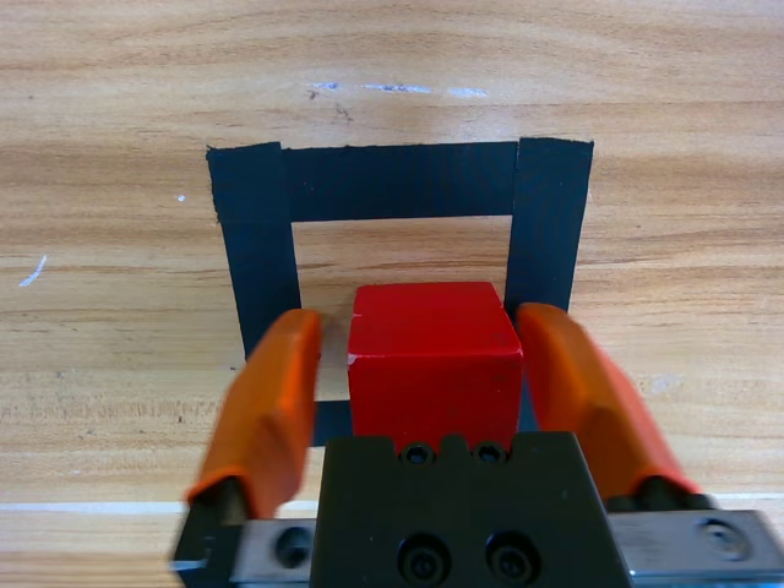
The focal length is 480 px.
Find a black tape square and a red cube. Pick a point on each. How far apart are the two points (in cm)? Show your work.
Black tape square: pixel (401, 180), depth ≈ 13.1 cm
Red cube: pixel (431, 355), depth ≈ 11.1 cm
Offset across the image ≈ 4.6 cm
Depth offset = 13.1 - 11.1 = 2.0 cm
Straight-line distance = sqrt(offset across the image^2 + depth offset^2) = sqrt(4.6^2 + 2.0^2) = 5.0 cm
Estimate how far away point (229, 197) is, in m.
0.133
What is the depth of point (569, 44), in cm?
11.7
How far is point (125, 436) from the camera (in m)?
0.170
